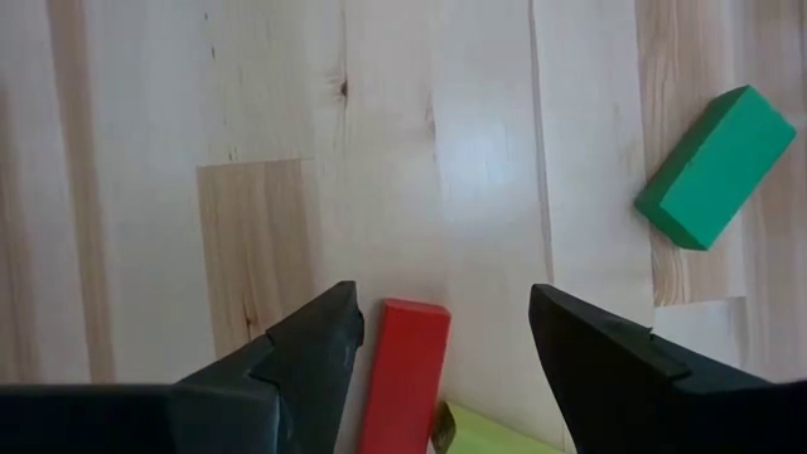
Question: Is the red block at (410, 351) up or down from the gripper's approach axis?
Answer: To aim directly at the red block at (410, 351), the end effector must shift, in its own frame, down.

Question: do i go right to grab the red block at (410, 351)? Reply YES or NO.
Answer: NO

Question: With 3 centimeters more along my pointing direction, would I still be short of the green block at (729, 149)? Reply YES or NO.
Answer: YES

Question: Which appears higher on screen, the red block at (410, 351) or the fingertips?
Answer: The fingertips are higher in the picture.

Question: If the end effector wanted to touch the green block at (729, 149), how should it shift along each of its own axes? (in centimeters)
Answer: Move 11.2 centimeters right, 2.9 centimeters up and 6.2 centimeters forward.

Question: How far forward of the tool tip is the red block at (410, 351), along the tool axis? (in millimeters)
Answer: About 24 millimeters, forward only.

